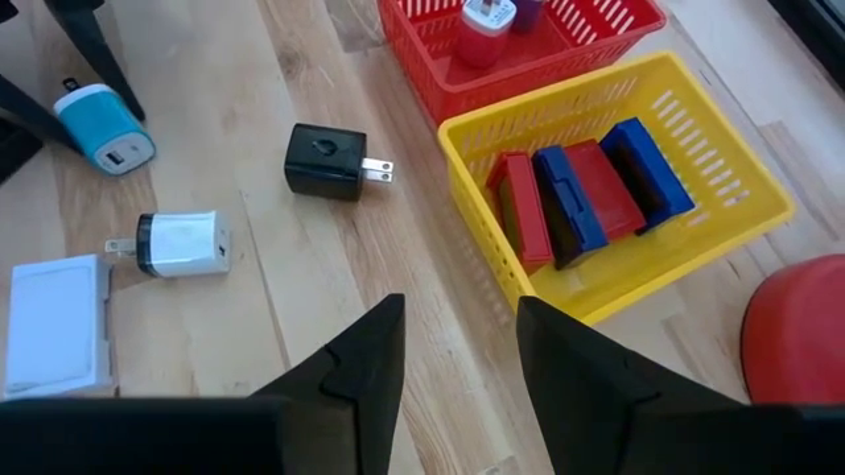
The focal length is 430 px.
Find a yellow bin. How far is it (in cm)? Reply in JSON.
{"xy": [740, 198], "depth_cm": 23.0}
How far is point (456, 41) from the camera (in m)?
0.29
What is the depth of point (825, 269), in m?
0.24
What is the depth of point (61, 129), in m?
0.22
